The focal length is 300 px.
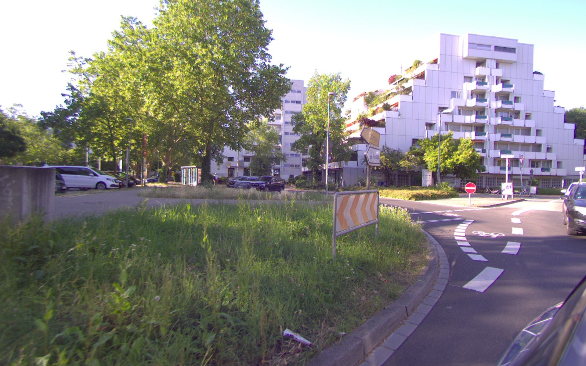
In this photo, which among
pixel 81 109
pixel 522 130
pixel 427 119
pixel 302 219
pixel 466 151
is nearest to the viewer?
pixel 302 219

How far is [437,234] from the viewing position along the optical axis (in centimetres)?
816

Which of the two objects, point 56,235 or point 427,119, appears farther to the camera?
point 427,119

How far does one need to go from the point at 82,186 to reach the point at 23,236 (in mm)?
22926

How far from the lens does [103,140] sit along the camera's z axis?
97.0 ft

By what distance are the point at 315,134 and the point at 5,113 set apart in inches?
1795

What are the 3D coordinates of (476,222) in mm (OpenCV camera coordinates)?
(6285, 1399, 10137)

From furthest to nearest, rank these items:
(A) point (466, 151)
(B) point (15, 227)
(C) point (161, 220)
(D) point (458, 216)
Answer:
(A) point (466, 151) → (D) point (458, 216) → (C) point (161, 220) → (B) point (15, 227)

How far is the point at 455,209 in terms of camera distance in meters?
14.5

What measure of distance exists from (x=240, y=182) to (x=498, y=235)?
2231 cm

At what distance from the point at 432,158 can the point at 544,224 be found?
3405 centimetres

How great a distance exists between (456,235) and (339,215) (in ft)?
17.2

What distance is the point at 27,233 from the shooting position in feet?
12.8

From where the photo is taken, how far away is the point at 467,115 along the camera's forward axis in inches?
2032

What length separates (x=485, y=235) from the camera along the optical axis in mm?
8075

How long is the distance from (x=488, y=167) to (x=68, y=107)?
51.8 metres

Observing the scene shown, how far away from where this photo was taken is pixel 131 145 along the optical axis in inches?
1205

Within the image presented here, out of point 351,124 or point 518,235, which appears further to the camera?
point 351,124

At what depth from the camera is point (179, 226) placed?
5.53 m

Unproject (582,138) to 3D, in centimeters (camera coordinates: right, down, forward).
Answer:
(5483, -732, 5655)

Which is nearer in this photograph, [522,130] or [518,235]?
[518,235]

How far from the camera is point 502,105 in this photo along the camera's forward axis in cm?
5213

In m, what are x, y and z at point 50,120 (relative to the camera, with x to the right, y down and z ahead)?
(-22.94, -5.48, 29.14)
